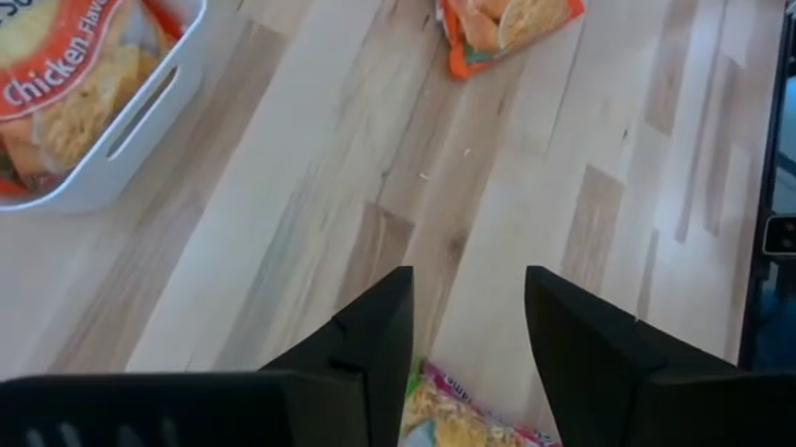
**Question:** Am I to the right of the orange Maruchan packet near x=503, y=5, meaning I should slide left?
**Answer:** Nope

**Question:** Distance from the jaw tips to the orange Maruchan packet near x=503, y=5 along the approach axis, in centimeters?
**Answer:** 26.4 centimeters

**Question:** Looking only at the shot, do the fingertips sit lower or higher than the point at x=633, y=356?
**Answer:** Higher

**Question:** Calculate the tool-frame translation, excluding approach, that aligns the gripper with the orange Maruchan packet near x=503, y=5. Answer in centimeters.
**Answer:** Right: 4.5 centimeters, up: 9.1 centimeters

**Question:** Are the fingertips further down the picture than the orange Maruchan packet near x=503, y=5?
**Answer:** Yep

